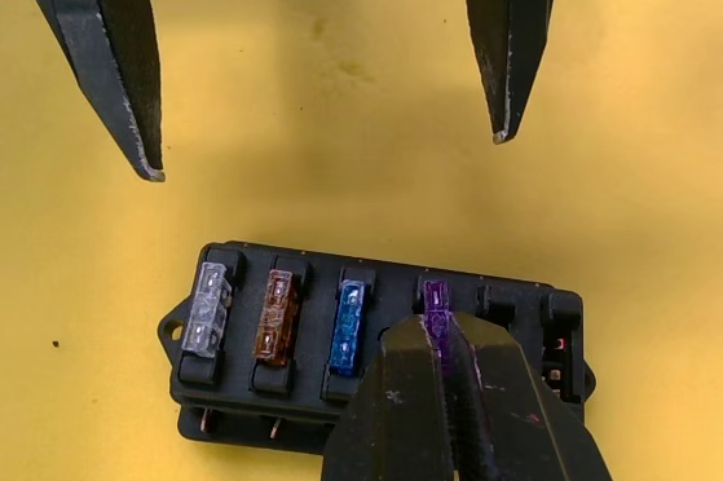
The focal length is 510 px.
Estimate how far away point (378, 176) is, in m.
0.16
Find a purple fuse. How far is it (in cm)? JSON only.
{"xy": [436, 288], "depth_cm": 11.3}
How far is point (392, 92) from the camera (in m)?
0.17
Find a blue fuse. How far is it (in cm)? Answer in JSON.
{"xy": [353, 291], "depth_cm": 11.4}
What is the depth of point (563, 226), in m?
0.15
